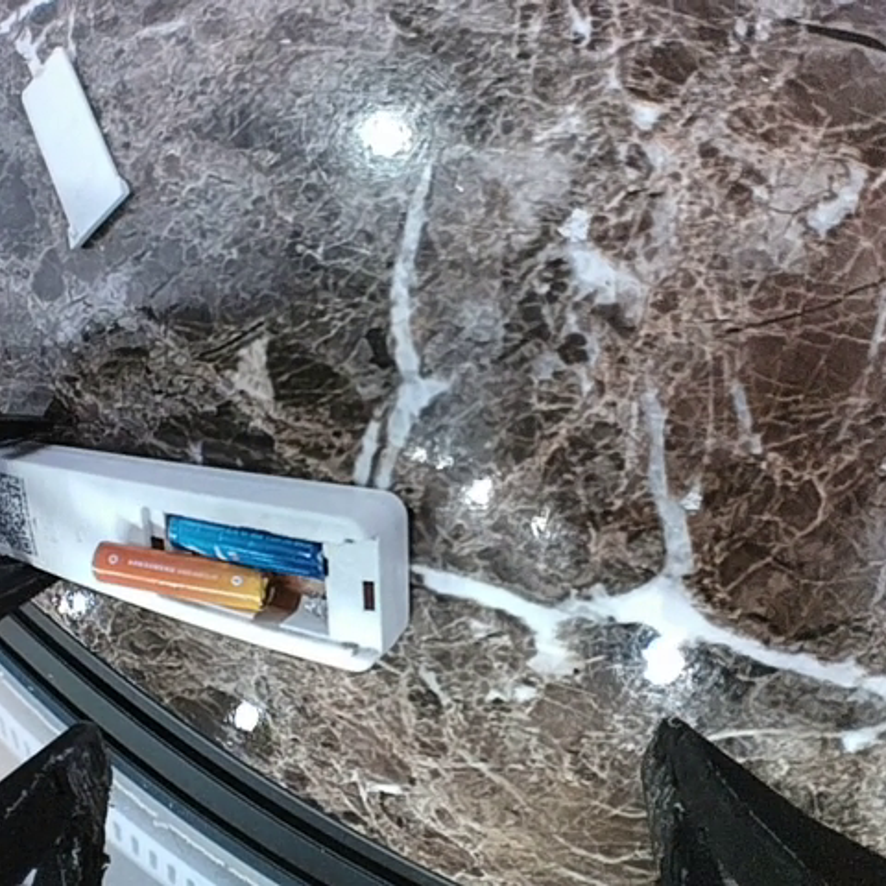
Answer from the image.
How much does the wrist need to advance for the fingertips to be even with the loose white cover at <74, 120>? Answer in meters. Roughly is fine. 0.11 m.
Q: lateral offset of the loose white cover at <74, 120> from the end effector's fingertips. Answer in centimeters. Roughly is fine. Left 9 cm.
